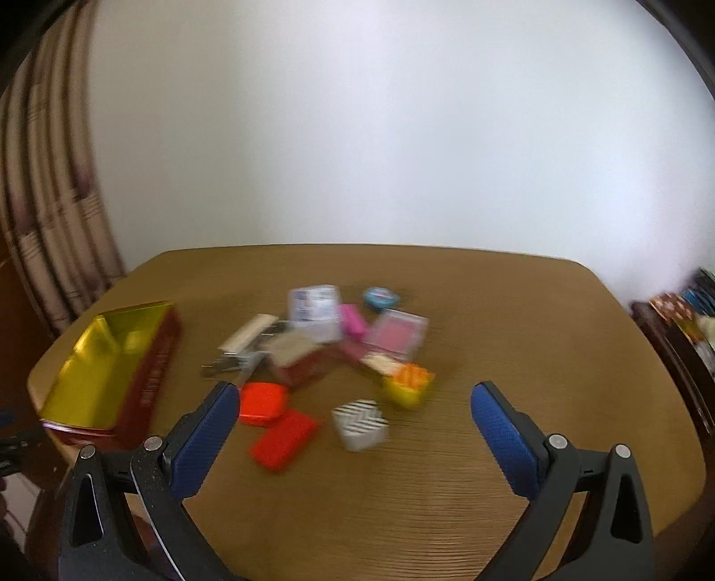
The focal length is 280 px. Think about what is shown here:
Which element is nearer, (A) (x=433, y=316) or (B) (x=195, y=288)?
(A) (x=433, y=316)

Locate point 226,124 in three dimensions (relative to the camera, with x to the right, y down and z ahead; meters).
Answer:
(-0.291, -0.392, 0.474)

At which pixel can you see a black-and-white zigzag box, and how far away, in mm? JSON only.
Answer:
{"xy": [360, 423], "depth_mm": 221}

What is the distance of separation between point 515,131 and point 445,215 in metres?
0.237

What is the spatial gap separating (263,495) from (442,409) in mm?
186

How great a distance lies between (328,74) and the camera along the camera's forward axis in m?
0.395

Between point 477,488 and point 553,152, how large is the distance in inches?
23.16

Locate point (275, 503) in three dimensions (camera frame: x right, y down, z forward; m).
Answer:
(-0.068, 0.166, 0.177)

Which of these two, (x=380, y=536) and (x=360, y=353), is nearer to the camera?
(x=380, y=536)

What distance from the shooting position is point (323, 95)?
1.392ft

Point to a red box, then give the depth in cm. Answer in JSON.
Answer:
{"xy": [286, 440], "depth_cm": 21.8}

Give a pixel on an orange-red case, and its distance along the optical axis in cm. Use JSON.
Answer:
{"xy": [262, 402], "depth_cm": 24.5}

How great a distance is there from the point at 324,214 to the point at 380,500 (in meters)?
0.534

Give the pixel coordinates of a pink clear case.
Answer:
(396, 333)

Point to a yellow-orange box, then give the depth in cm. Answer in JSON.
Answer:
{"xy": [409, 385], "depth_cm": 24.1}

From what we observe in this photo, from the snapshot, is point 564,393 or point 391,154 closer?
point 564,393

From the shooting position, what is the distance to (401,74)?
37.9 centimetres

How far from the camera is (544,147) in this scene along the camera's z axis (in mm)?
397

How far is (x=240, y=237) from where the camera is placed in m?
0.643

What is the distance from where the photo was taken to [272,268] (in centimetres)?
53.0

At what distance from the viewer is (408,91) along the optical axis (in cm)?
39.8

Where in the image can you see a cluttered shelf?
[679,322]

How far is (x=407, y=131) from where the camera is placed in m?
0.446
